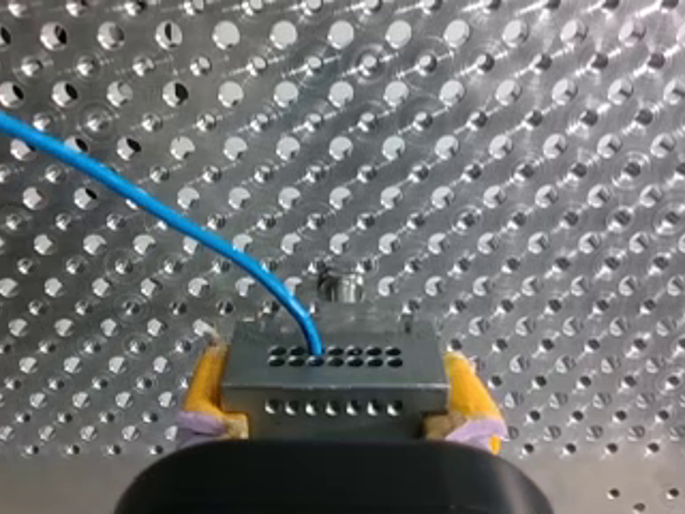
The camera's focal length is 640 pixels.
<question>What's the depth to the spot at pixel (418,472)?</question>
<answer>0.07 meters</answer>
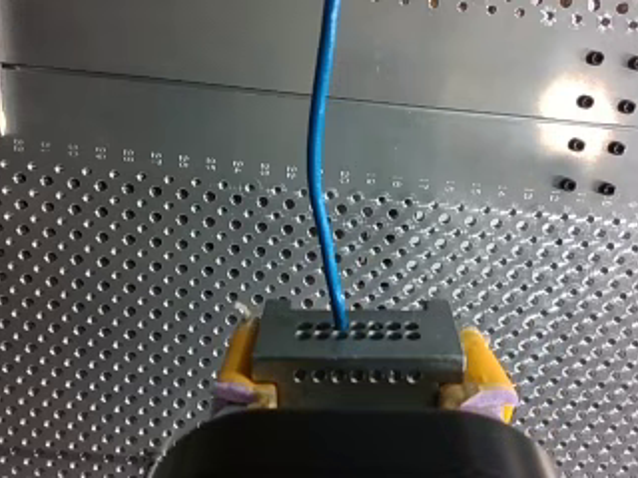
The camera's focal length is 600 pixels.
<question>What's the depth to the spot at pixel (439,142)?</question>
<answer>0.44 meters</answer>
